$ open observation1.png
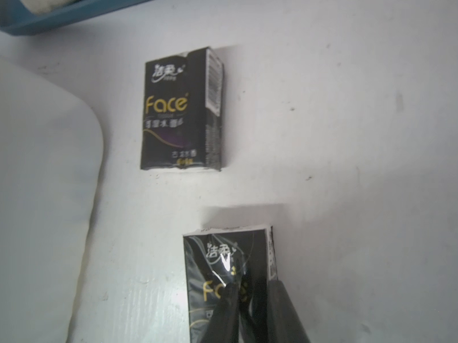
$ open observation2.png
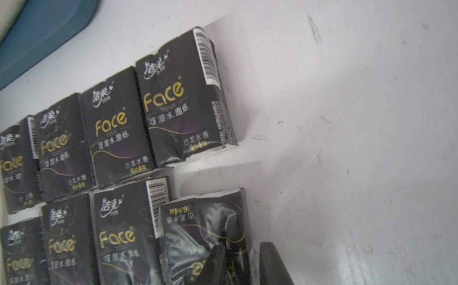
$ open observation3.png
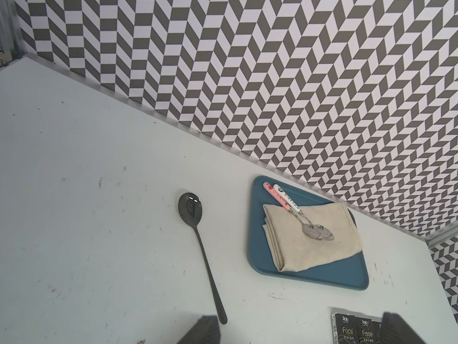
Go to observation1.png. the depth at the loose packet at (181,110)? 10.9 centimetres
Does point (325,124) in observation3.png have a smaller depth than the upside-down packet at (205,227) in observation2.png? nope
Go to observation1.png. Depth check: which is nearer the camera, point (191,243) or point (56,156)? point (191,243)
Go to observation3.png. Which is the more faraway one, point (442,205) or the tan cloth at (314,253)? point (442,205)
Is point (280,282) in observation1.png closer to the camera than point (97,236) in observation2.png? yep
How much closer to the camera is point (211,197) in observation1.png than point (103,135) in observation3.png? 35.0 centimetres
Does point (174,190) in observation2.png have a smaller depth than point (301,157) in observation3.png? yep
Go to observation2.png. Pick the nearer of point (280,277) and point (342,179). point (280,277)
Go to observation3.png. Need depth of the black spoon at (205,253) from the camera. 41.1 centimetres
